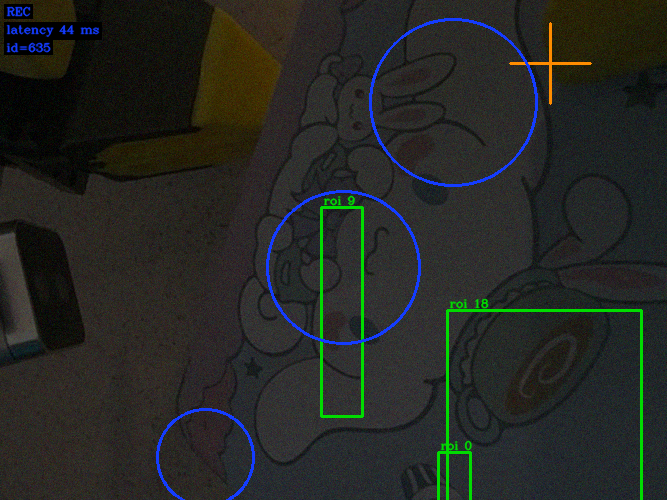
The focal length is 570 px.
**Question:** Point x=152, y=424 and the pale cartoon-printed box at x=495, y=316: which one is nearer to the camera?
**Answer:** The pale cartoon-printed box at x=495, y=316

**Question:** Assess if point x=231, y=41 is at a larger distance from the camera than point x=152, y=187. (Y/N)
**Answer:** N

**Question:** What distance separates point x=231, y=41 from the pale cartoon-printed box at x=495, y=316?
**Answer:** 10.7 cm

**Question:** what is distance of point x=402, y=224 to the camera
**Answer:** 12.1 cm

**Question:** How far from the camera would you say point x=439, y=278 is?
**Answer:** 11.7 cm

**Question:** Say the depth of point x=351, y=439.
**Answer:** 12.8 cm

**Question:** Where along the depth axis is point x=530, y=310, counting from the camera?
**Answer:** 10.7 cm

